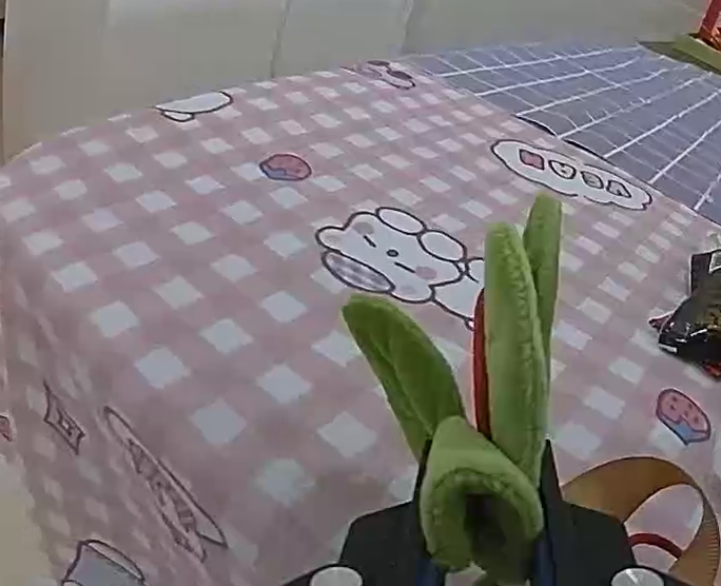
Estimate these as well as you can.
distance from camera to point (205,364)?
0.179m
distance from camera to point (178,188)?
0.249m
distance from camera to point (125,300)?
0.192m
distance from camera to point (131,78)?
1.071m
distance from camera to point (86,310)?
0.185m
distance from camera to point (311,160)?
0.291m
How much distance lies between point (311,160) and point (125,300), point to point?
0.127m
